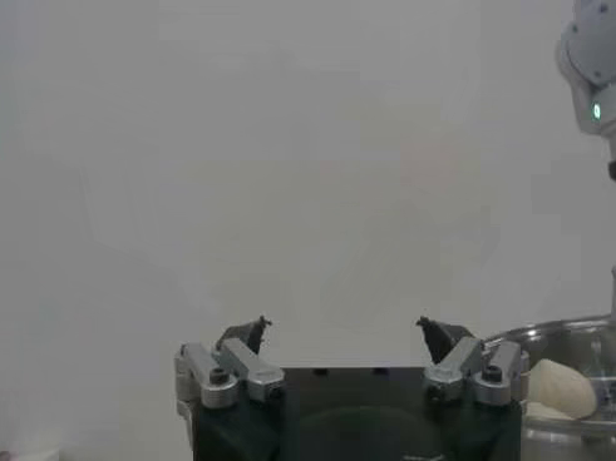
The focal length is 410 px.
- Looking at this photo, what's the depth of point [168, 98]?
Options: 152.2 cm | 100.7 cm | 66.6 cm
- 66.6 cm
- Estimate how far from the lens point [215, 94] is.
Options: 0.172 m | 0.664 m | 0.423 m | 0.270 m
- 0.664 m
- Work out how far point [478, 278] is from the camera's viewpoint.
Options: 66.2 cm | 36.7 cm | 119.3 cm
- 66.2 cm
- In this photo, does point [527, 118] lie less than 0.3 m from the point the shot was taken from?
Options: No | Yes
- No
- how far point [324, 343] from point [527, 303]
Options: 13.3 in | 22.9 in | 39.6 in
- 13.3 in
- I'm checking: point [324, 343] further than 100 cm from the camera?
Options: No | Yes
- No
